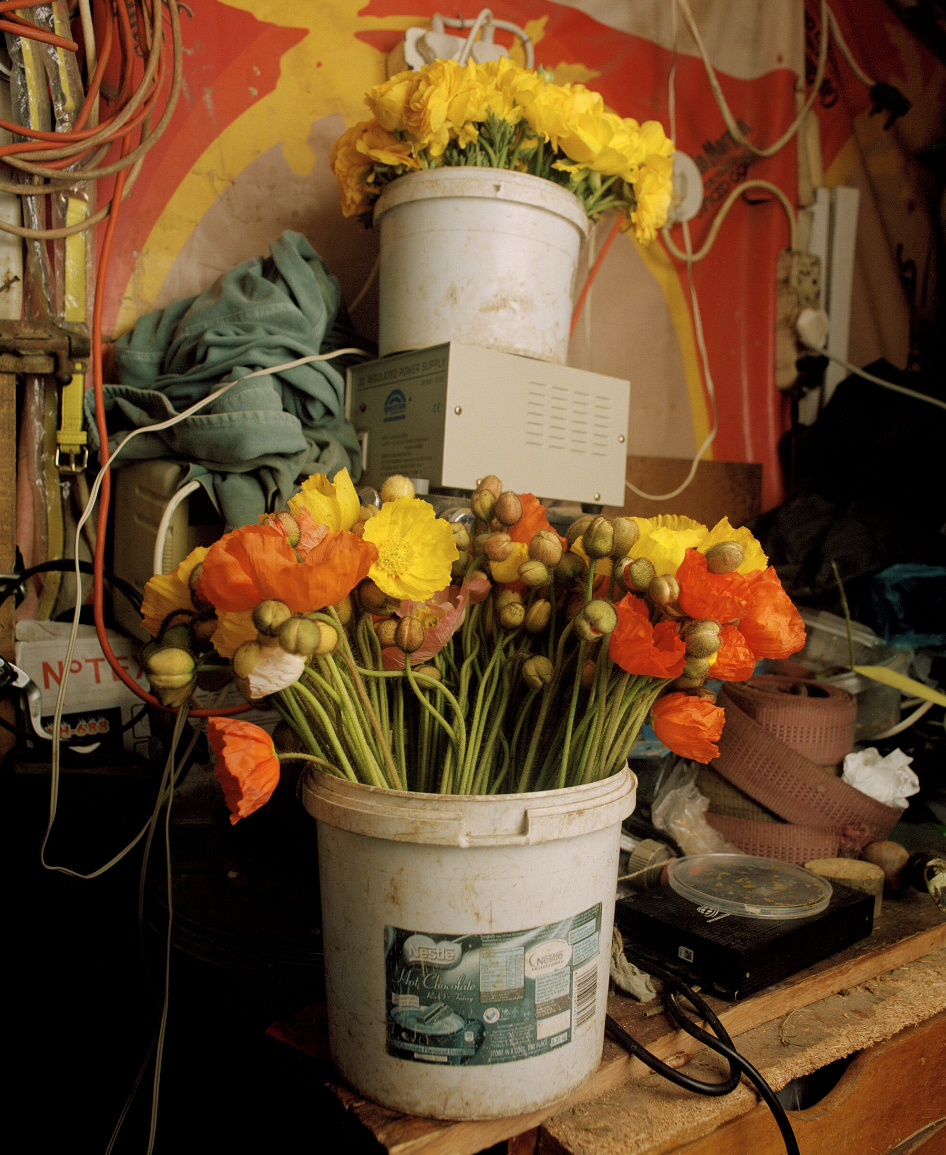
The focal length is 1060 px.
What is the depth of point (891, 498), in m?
1.503
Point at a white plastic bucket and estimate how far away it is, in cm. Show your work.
Location: (468, 940)
Edge pixels: (457, 1117), (475, 798)
Size in pixels = √((475 - 457)² + (1117 - 798)²) = 320 px
Real size ≈ 18.5 cm
Distance = focal length · real size / size in pixels = 1060 · 18.5 / 320 = 61.3 cm
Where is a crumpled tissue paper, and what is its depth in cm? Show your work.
Location: (881, 775)
Edge pixels: (845, 761), (919, 789)
Size in pixels = √((919 - 845)² + (789 - 761)²) = 79 px
Real size ≈ 7.7 cm
Distance = focal length · real size / size in pixels = 1060 · 7.7 / 79 = 103.3 cm
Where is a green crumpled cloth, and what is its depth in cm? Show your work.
Location: (256, 407)
Edge pixels: (116, 467), (328, 273)
Size in pixels = √((328 - 116)² + (467 - 273)²) = 287 px
Real size ≈ 29.3 cm
Distance = focal length · real size / size in pixels = 1060 · 29.3 / 287 = 108.2 cm
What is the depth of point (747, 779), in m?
0.968
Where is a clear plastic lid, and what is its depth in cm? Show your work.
Location: (750, 886)
Edge pixels: (668, 873), (829, 898)
Size in pixels = √((829 - 668)² + (898 - 873)²) = 163 px
Real size ≈ 12.6 cm
Distance = focal length · real size / size in pixels = 1060 · 12.6 / 163 = 81.9 cm
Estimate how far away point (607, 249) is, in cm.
153.5
